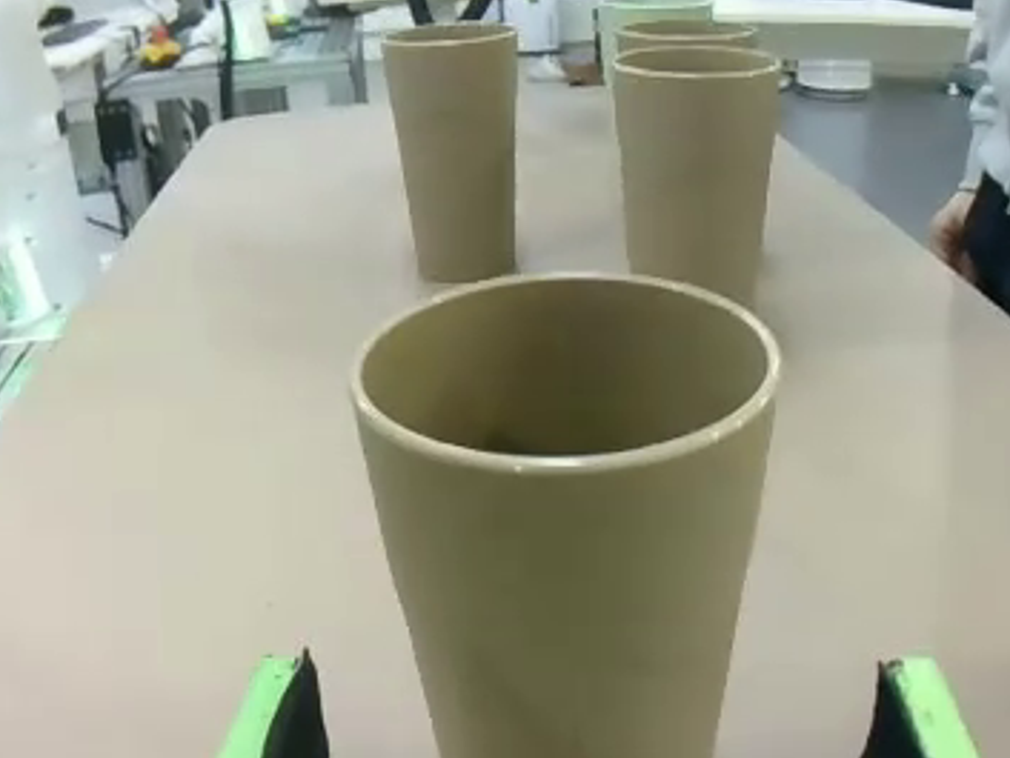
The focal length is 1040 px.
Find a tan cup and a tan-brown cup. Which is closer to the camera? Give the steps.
Tan cup: at (450, 72), depth ~ 60.6 cm
Tan-brown cup: at (565, 430), depth ~ 26.7 cm
Depths: 26.7 < 60.6
Answer: tan-brown cup
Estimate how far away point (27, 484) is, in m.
0.481
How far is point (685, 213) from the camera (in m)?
0.513
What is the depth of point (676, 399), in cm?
25.0
